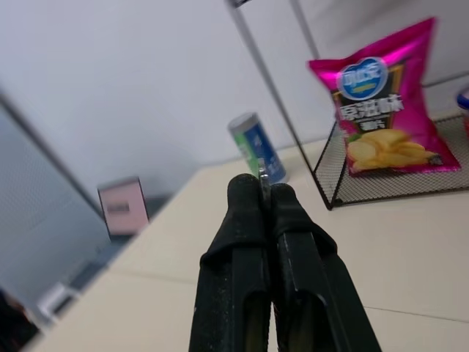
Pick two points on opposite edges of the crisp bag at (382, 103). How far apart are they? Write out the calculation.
Real size ≈ 17.3 cm
Edge pixels: (372, 43), (393, 169)
Size in the image = √((393 - 372)² + (169 - 43)²) = 128 px
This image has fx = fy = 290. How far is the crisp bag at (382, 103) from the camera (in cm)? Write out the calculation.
Distance = focal length · real size / size in the image = 290 · 17.3 / 128 = 39.2 cm
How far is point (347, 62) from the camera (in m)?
0.38
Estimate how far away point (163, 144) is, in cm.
93.2
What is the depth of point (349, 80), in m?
0.37
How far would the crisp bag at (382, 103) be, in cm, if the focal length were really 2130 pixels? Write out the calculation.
Distance = focal length · real size / size in the image = 2130 · 17.3 / 128 = 287.9 cm
